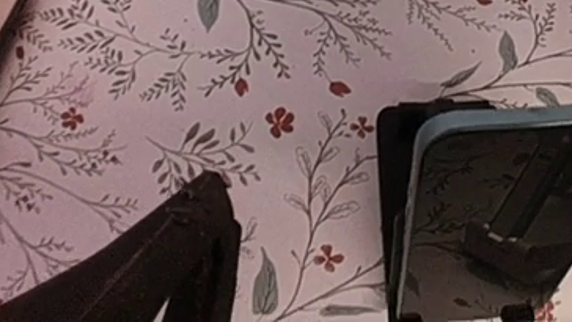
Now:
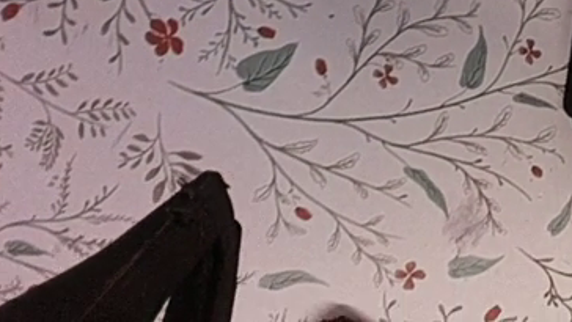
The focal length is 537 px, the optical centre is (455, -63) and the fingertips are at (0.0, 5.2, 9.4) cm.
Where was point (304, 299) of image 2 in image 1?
out of view
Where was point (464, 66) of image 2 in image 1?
[253, 293]
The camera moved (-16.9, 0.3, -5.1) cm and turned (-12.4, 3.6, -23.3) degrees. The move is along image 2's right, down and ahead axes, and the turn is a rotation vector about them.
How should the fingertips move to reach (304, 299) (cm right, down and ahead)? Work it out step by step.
In image 1: out of view, so can't triangulate
Estimated depth ≈ 20.4 cm
Right of the camera ≈ -7.0 cm
Down from the camera ≈ 16.9 cm
Offset = (right, down, depth) − fingertips = (-7.0, 16.9, 20.4) − (0.0, 5.2, 9.4) = (-7.0, 11.7, 11.0) cm
Between the fingers? no
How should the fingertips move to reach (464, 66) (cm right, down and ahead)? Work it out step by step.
In image 1: (253, 293)
Lens distortion: too large to triangulate
Estimated depth ≈ 28.1 cm
Right of the camera ≈ 0.5 cm
Down from the camera ≈ 6.9 cm
Offset = (right, down, depth) − fingertips = (0.5, 6.9, 28.1) − (0.0, 5.2, 9.4) = (0.5, 1.7, 18.7) cm
Between the fingers? no
